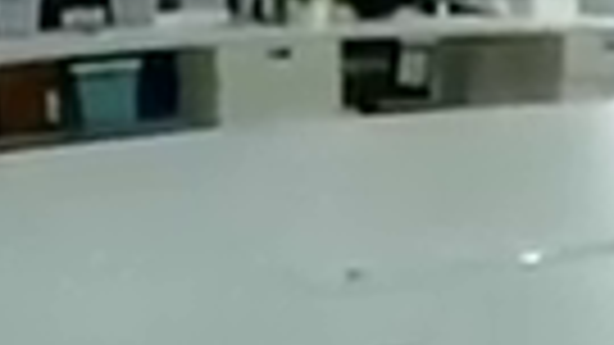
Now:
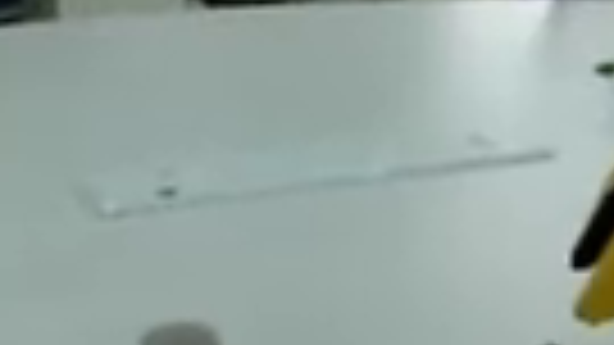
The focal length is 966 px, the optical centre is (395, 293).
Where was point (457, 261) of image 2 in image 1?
out of view
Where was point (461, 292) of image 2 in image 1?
out of view
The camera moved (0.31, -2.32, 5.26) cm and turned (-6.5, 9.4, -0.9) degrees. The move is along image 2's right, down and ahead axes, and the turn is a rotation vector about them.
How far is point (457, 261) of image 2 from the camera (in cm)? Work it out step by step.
Match in image 1: out of view, so can't triangulate
Estimated depth: about 44.5 cm
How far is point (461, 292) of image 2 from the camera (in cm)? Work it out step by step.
Match in image 1: out of view, so can't triangulate
Estimated depth: about 41.7 cm
